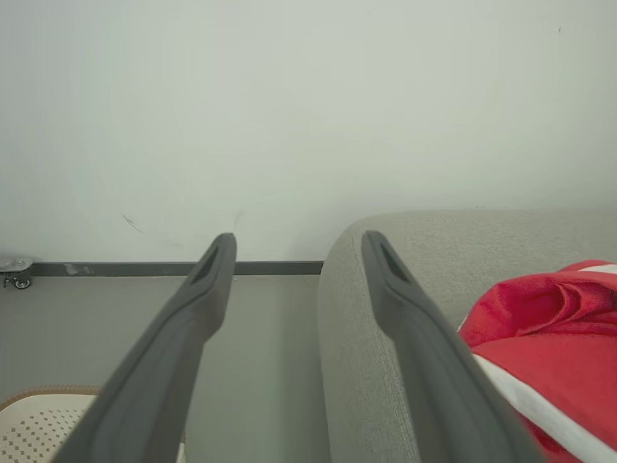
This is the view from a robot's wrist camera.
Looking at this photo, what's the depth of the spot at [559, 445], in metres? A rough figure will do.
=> Approx. 0.19 m.
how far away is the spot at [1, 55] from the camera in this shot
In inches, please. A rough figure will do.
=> Approx. 22 in.
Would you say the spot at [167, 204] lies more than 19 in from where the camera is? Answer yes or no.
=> Yes.
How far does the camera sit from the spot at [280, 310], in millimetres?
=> Approx. 812 mm.
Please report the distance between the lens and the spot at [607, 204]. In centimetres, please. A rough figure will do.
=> Approx. 82 cm.
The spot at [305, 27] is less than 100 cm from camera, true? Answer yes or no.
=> Yes.
